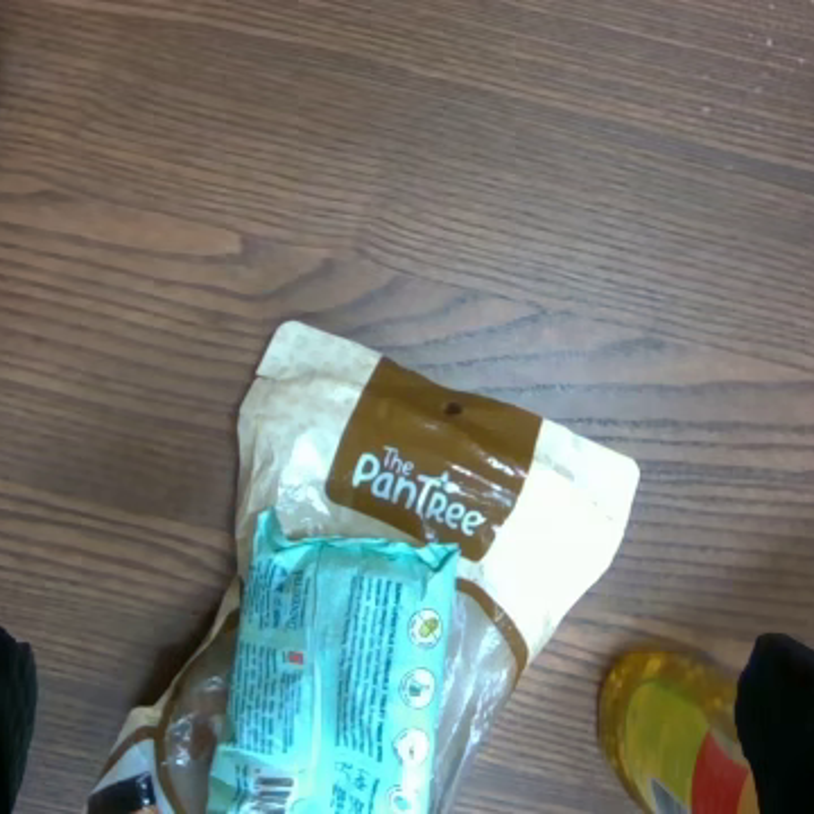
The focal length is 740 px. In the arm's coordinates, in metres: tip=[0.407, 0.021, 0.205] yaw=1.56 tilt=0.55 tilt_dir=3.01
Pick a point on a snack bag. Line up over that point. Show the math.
Snack bag: at (408, 462)
Spot straight below the gripper: (334, 550)
Offset right in the image ≈ 0.027 m
Offset up in the image ≈ 0.030 m
Image right, in the arm's axes = (cos(yaw), sin(yaw)) = (cos(1.56), sin(1.56)) = (0.011, 1.000)
Image up, in the arm's axes = (-sin(yaw), cos(yaw)) = (-1.000, 0.011)
Move = offset right * image right + offset up * image up = 0.027 * (0.011, 1.000) + 0.030 * (-1.000, 0.011) = (-0.030, 0.027) m
Goal = tip + move = (0.407, 0.021) + (-0.030, 0.027) = (0.377, 0.048) m
Distance to move = sqrt((-0.030)^2 + 0.027^2) = 0.040 m
Lined up before the move (within 0.02 m)? 0.040 >= 0.02, so no
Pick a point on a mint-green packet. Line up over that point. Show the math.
Mint-green packet: at (328, 745)
Spot straight below the gripper: (334, 550)
Offset right in the image ≈ -0.001 m
Offset up in the image ≈ -0.066 m
Image right, in the arm's axes = (cos(yaw), sin(yaw)) = (cos(1.56), sin(1.56)) = (0.011, 1.000)
Image up, in the arm's axes = (-sin(yaw), cos(yaw)) = (-1.000, 0.011)
Move = offset right * image right + offset up * image up = -0.001 * (0.011, 1.000) + (-0.066) * (-1.000, 0.011) = (0.066, -0.002) m
Goal = tip + move = (0.407, 0.021) + (0.066, -0.002) = (0.473, 0.019) m
Distance to move = sqrt(0.066^2 + (-0.002)^2) = 0.066 m
Lined up before the move (within 0.02 m)? 0.066 >= 0.02, so no
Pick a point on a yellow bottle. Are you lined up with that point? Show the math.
Yellow bottle: at (670, 693)
Spot straight below the gripper: (334, 550)
Offset right in the image ≈ 0.125 m
Offset up in the image ≈ -0.053 m
Image right, in the arm's axes = (cos(yaw), sin(yaw)) = (cos(1.56), sin(1.56)) = (0.011, 1.000)
Image up, in the arm's axes = (-sin(yaw), cos(yaw)) = (-1.000, 0.011)
Move = offset right * image right + offset up * image up = 0.125 * (0.011, 1.000) + (-0.053) * (-1.000, 0.011) = (0.054, 0.124) m
Goal = tip + move = (0.407, 0.021) + (0.054, 0.124) = (0.461, 0.145) m
Distance to move = sqrt(0.054^2 + 0.124^2) = 0.135 m
Lined up (within 0.02 m)? 0.135 >= 0.02, so no
